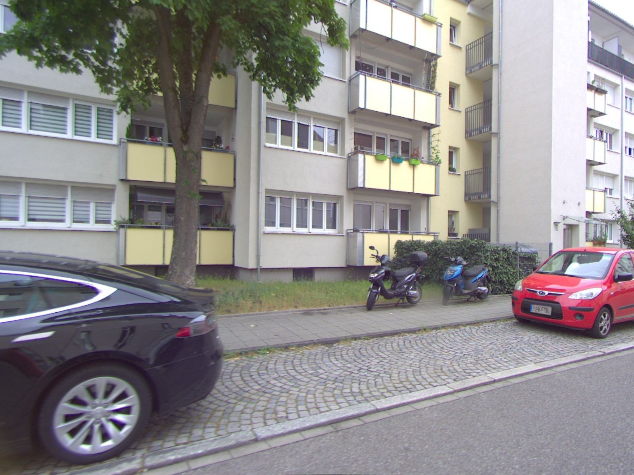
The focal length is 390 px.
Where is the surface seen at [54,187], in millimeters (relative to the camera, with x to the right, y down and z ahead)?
(-8316, -1530, 12777)

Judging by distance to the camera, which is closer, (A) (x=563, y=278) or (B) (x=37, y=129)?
(A) (x=563, y=278)

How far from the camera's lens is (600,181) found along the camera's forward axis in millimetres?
23794

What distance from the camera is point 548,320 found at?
730 centimetres

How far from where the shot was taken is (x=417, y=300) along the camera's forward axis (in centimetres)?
917

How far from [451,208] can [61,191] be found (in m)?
15.1

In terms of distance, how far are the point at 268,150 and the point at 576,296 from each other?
31.9 ft

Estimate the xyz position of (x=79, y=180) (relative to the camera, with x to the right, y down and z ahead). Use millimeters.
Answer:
(-7747, -1787, 13106)

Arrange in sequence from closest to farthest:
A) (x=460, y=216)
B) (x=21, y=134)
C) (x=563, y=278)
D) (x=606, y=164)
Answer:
(x=563, y=278) → (x=21, y=134) → (x=460, y=216) → (x=606, y=164)

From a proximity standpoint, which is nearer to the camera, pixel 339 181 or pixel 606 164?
pixel 339 181

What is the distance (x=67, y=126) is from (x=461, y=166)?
604 inches

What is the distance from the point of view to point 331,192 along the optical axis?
14624mm

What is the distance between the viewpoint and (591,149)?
70.1 ft

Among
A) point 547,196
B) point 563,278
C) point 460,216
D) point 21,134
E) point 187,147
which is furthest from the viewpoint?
point 460,216

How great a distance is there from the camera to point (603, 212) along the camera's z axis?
23.4 metres

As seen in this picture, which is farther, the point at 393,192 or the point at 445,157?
the point at 445,157

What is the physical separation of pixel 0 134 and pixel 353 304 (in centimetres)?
1152

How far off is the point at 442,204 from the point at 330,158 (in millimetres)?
5844

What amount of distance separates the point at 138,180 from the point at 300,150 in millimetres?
5631

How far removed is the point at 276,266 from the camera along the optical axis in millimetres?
13515

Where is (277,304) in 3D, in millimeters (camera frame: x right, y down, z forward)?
(-793, 1314, 8036)

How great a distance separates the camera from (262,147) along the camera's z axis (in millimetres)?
13076

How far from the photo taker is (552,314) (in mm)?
6733
